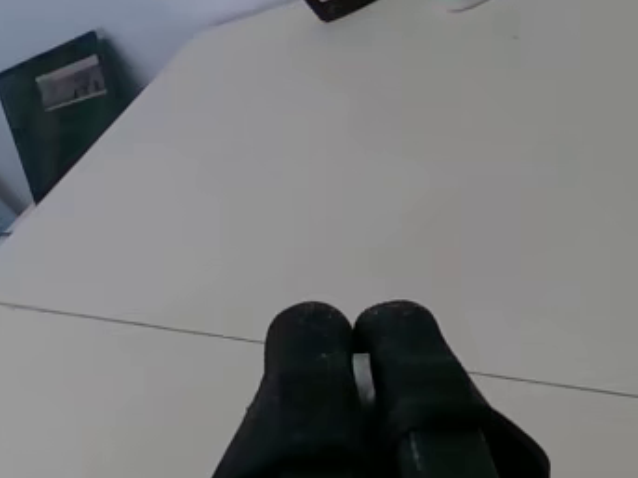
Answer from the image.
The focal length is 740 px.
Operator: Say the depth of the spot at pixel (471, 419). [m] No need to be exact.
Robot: about 0.07m
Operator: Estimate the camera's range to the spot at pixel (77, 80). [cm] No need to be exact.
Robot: about 103cm
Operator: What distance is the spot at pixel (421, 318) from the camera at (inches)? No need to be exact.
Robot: about 4in
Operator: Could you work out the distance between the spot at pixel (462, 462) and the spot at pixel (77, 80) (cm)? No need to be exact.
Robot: about 105cm
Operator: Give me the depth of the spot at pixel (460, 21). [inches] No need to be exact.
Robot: about 20in
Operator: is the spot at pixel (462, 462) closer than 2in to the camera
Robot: no
